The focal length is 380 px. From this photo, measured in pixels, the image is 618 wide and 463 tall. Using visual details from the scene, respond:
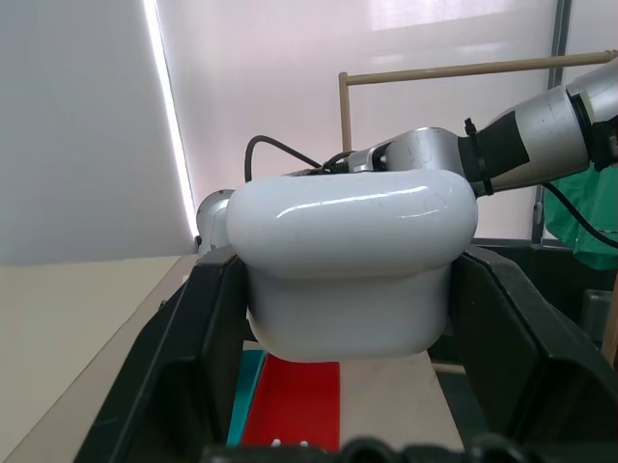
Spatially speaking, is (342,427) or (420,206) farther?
(342,427)

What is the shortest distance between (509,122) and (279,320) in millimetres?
275

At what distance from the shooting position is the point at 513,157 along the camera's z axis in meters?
0.287

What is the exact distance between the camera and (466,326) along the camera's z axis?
3.29 inches

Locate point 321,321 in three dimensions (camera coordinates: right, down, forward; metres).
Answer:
(0.003, 0.021, 0.092)

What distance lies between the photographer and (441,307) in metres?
0.092

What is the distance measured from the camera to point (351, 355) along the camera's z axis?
96 mm

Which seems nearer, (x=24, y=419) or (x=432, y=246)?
(x=432, y=246)

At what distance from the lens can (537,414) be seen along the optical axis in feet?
0.214

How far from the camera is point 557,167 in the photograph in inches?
11.04

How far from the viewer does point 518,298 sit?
6.8 centimetres

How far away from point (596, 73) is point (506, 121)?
6.4 cm

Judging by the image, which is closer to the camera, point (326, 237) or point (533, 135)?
point (326, 237)

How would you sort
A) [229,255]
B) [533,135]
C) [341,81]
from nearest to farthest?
1. [229,255]
2. [533,135]
3. [341,81]

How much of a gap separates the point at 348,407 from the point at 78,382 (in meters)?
0.289

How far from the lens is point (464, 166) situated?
0.304 metres

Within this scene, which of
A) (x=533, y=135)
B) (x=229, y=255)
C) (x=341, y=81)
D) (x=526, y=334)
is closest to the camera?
(x=526, y=334)

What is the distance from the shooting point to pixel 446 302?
0.093 m

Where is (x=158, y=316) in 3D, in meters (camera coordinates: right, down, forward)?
(-0.027, 0.015, 0.068)

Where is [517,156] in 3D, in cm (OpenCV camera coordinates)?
(15.7, -5.8, 28.5)

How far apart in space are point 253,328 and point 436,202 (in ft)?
0.182

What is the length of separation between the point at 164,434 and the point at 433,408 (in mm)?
291

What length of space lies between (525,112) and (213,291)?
29.7 centimetres
